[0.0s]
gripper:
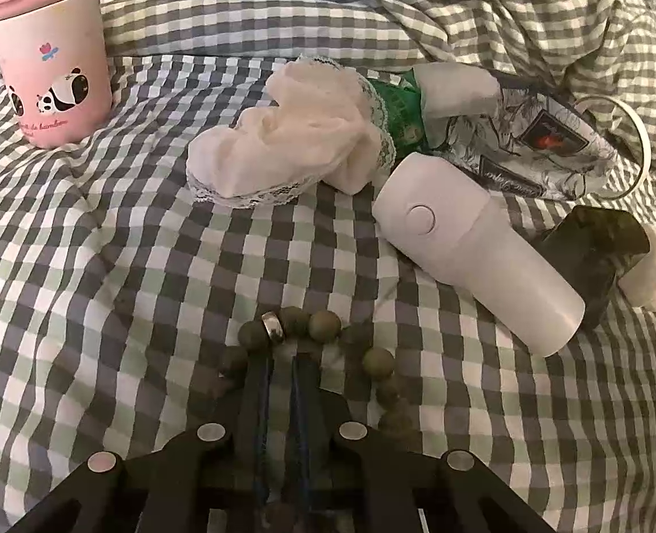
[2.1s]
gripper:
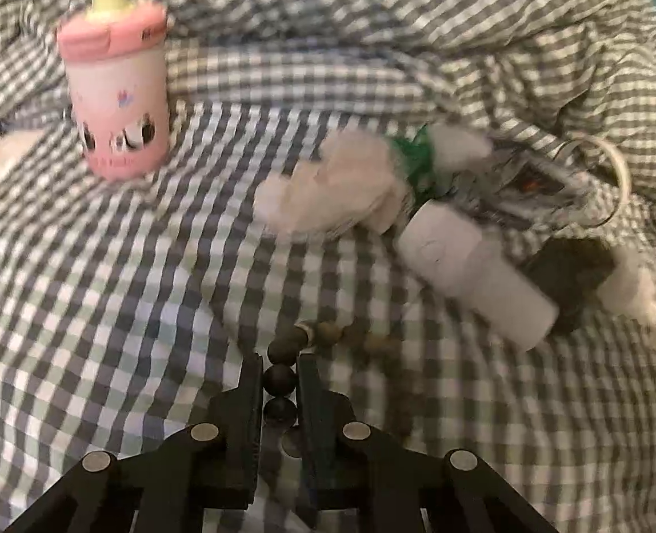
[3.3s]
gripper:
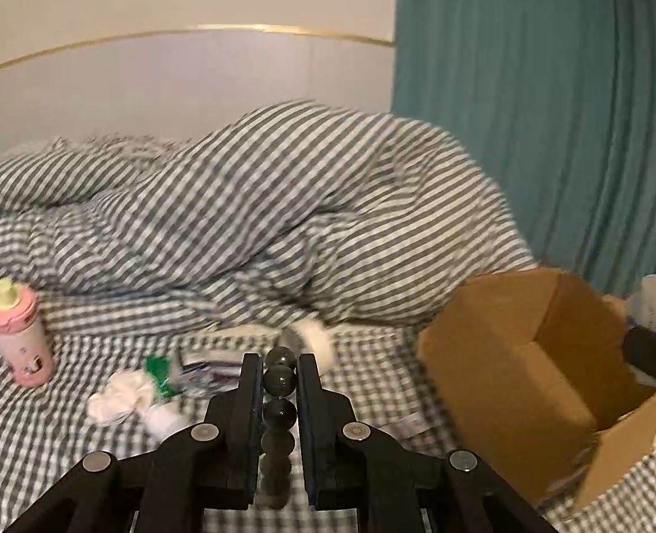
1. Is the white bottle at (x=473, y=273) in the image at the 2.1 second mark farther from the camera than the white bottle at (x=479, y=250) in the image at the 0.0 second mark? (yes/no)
Yes.
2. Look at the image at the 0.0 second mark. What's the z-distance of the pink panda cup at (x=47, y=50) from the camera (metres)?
0.128
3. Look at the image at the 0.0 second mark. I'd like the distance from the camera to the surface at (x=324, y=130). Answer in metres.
0.137
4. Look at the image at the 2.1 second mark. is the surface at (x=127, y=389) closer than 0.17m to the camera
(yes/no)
Yes.
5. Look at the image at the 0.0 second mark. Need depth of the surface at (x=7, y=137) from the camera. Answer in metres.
0.171
